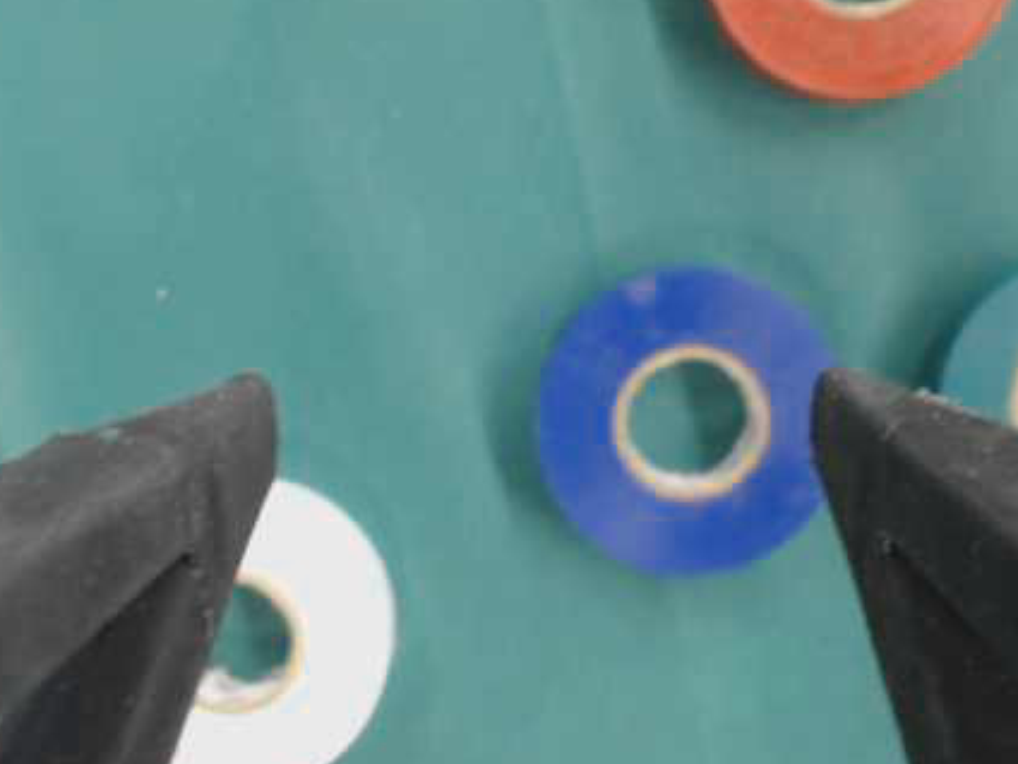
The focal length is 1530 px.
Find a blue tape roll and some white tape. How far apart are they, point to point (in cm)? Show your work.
Blue tape roll: pixel (666, 522), depth ≈ 36.9 cm
White tape: pixel (308, 558), depth ≈ 37.0 cm
Offset in the image plane ≈ 8.7 cm
Depth offset = 37.0 − 36.9 = 0.1 cm
Total distance = √(offset in the image plane² + depth offset²) = √(8.7² + 0.1²) = 8.7 cm
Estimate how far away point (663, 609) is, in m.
0.388
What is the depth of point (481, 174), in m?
0.379
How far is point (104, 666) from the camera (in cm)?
13.7
